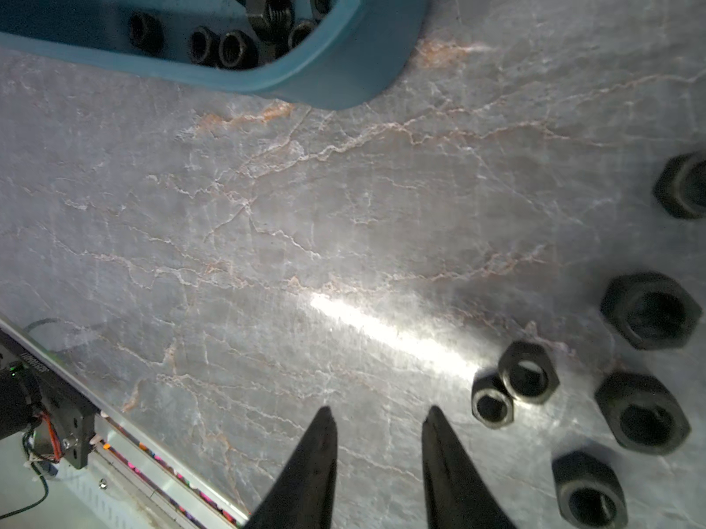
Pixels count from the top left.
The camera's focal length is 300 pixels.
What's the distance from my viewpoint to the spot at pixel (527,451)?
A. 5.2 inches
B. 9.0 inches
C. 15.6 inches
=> A
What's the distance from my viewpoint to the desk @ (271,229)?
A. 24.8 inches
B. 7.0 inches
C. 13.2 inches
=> B
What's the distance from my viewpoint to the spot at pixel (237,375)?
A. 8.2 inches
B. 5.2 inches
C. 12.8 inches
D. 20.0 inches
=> A
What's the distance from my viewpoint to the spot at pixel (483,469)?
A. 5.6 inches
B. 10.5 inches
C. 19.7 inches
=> A
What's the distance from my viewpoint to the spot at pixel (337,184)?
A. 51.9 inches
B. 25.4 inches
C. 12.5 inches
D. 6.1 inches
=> D
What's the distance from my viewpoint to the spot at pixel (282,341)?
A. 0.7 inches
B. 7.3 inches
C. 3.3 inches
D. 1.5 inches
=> B
